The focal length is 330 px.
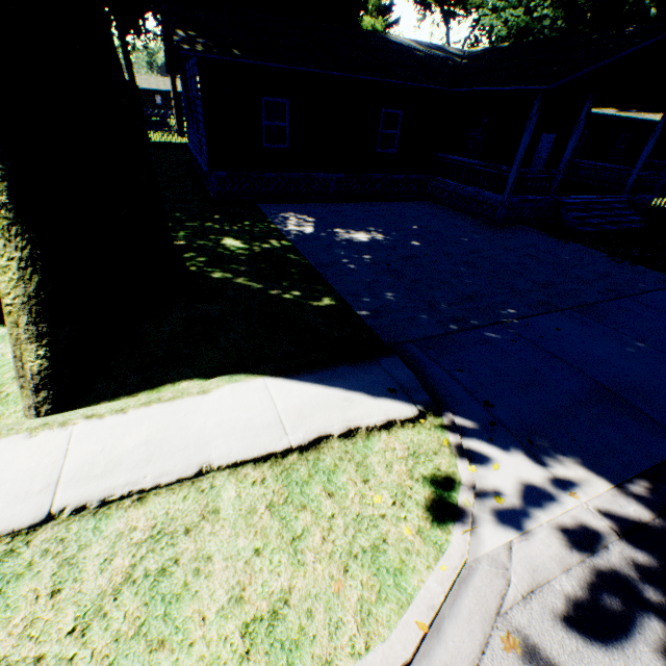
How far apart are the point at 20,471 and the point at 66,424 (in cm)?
61

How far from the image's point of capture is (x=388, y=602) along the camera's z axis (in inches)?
103

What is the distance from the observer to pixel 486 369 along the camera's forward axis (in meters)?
5.24

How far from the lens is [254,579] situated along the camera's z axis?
266cm

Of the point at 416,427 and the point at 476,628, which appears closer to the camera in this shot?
the point at 476,628

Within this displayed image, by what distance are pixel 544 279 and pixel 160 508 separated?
9691 mm

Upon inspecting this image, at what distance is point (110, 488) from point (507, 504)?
3.95 meters

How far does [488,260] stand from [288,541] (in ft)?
30.4

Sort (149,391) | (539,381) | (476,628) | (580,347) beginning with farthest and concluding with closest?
1. (580,347)
2. (539,381)
3. (149,391)
4. (476,628)

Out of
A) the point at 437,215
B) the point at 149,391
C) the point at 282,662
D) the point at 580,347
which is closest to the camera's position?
the point at 282,662

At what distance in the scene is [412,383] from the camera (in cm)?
478

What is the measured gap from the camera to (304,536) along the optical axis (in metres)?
2.96

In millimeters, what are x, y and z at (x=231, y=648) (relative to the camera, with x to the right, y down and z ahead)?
(-705, 2193, 2312)

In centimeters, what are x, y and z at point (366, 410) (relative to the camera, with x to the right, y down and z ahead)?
(43, 100, 428)

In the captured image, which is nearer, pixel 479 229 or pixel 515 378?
pixel 515 378

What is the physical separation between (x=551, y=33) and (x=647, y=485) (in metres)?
51.5

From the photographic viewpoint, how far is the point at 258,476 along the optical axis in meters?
3.41

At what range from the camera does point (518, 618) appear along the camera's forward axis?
264 cm

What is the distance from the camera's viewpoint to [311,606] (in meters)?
2.54

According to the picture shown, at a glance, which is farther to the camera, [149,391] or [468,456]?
[149,391]

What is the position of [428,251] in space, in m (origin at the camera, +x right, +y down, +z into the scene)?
(2.86, -2.46, 10.02)

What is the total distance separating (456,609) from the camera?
2.66 meters

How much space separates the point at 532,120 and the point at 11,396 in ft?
49.3
